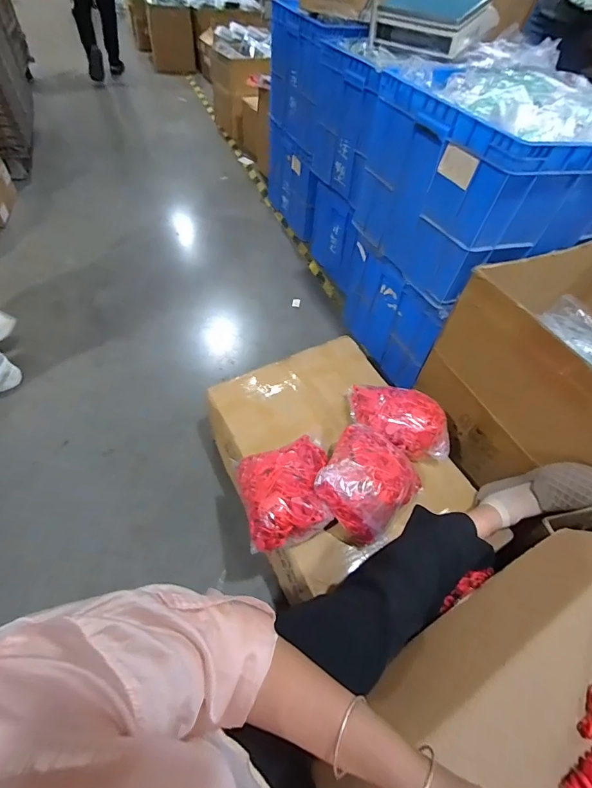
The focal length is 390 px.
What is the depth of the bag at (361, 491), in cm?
77.7
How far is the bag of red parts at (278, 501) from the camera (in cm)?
77.2
